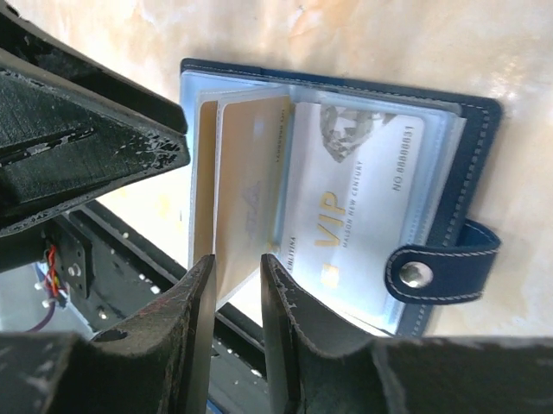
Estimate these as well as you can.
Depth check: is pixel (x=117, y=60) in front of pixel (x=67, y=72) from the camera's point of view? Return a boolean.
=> false
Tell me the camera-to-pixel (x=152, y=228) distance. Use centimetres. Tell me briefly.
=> Roughly 27.7 centimetres.
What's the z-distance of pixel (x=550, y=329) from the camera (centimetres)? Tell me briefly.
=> 13.6 centimetres or so.
